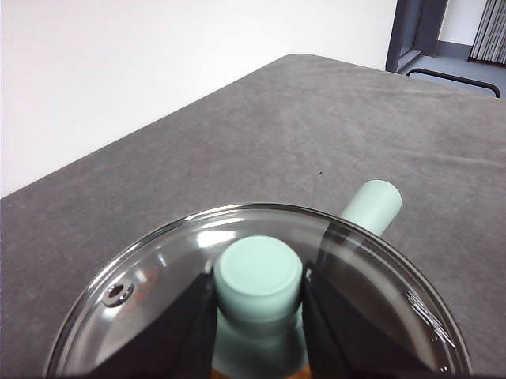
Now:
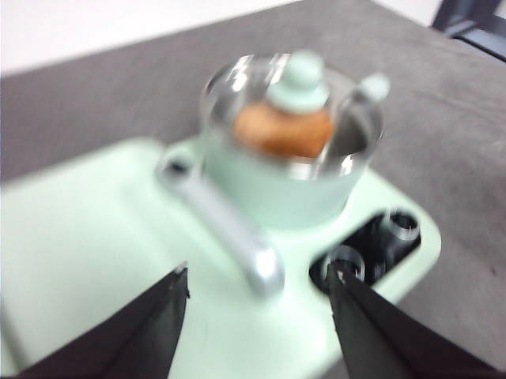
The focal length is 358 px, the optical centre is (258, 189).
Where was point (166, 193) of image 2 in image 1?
out of view
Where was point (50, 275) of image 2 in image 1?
out of view
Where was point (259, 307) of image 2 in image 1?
out of view
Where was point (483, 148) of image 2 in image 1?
out of view
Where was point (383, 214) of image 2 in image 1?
out of view
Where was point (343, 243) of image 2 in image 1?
out of view
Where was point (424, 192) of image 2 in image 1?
[489, 322]
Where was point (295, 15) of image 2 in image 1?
[242, 95]
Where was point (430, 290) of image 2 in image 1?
out of view
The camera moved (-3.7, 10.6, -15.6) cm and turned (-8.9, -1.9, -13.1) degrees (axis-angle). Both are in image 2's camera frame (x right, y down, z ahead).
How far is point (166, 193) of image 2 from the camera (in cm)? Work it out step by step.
In image 1: out of view, so can't triangulate
Depth by eye ≈ 29.4 cm
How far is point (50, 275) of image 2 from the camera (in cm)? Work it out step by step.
In image 1: out of view, so can't triangulate
Depth by eye ≈ 24.3 cm
